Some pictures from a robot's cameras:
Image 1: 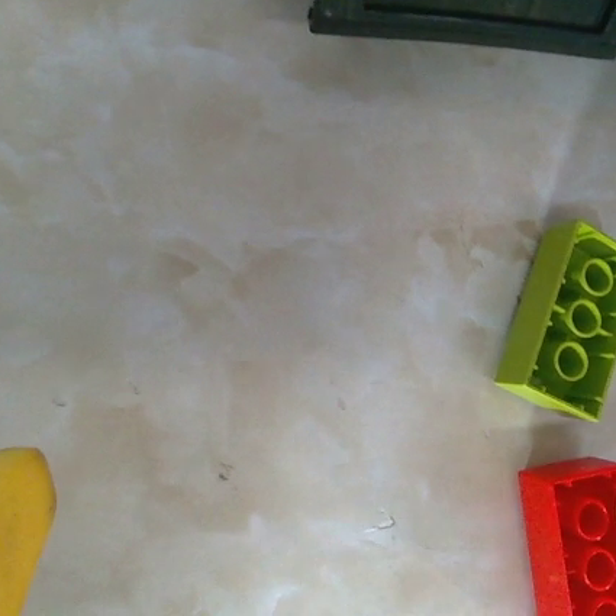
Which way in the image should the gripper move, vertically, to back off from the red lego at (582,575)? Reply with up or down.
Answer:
up
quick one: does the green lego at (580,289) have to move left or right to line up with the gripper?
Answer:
left
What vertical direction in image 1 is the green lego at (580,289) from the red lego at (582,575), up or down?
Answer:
up
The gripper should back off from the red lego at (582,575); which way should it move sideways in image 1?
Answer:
left
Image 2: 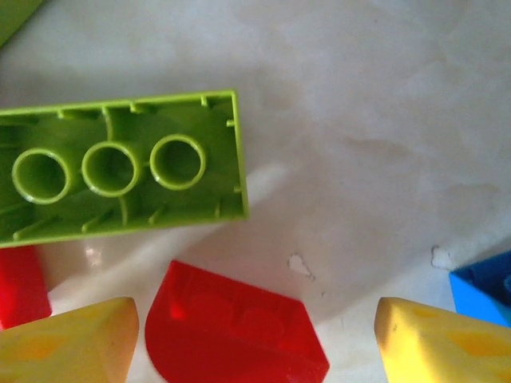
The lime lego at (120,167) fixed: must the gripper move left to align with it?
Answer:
yes
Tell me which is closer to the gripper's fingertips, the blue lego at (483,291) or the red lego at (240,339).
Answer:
red lego
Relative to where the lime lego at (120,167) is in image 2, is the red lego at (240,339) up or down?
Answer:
down
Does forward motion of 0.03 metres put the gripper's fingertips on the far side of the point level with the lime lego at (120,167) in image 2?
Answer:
yes
